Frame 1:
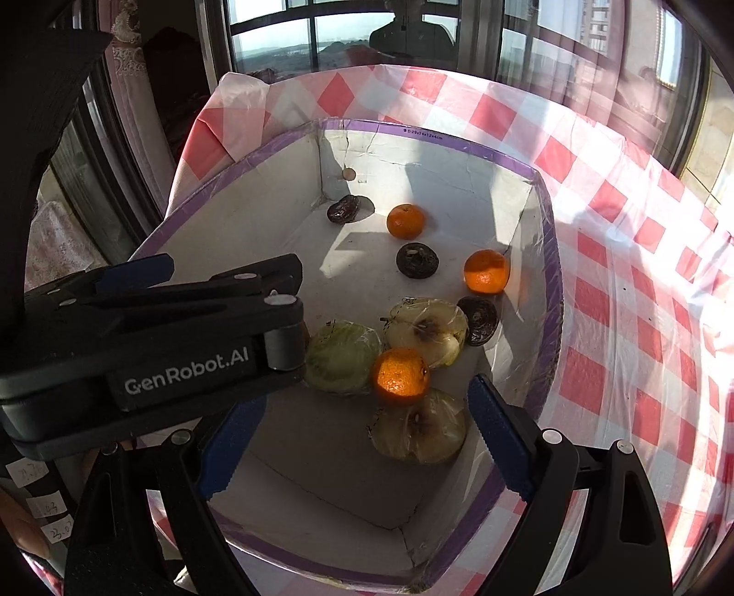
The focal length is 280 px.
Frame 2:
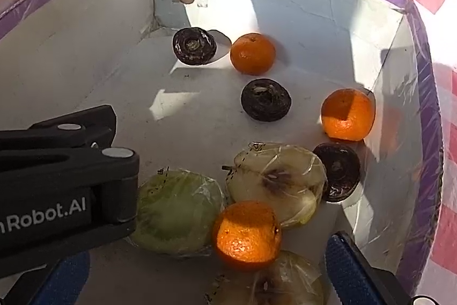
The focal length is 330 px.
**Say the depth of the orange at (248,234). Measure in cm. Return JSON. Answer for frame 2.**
{"result_cm": 16.4}

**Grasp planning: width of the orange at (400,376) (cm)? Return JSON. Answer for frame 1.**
{"result_cm": 3.6}

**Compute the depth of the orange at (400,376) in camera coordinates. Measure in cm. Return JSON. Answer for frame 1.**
{"result_cm": 16.8}

